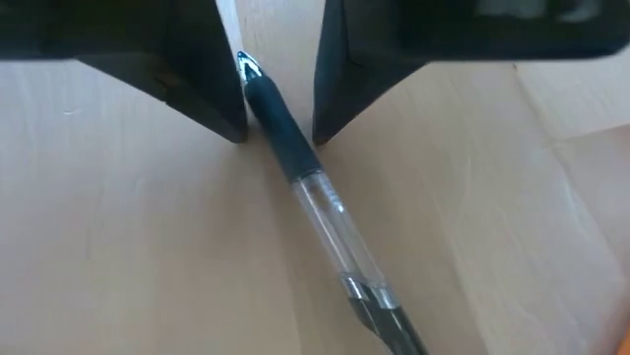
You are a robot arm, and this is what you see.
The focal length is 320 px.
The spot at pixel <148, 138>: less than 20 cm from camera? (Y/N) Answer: Y
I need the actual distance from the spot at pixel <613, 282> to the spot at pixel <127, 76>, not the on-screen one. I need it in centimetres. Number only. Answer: 12.5
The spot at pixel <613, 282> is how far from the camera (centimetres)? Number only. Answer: 8.2
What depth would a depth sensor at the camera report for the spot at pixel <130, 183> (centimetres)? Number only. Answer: 9.0
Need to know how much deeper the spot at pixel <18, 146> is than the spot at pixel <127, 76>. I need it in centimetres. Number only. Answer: 3.3
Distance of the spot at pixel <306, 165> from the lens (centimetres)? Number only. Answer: 8.7
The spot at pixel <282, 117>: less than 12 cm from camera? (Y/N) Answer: Y
